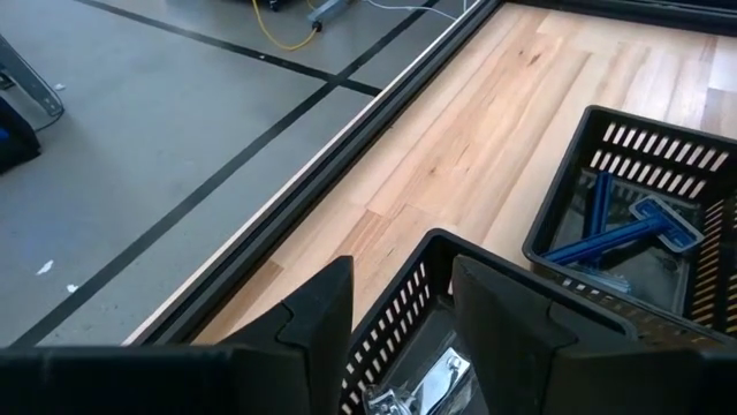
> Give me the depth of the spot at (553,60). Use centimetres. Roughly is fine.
42 centimetres
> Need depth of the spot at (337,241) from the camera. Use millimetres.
292 millimetres
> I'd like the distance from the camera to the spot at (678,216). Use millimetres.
257 millimetres
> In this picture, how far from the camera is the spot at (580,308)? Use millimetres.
188 millimetres
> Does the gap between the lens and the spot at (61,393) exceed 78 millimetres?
no
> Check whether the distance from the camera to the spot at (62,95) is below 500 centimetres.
yes
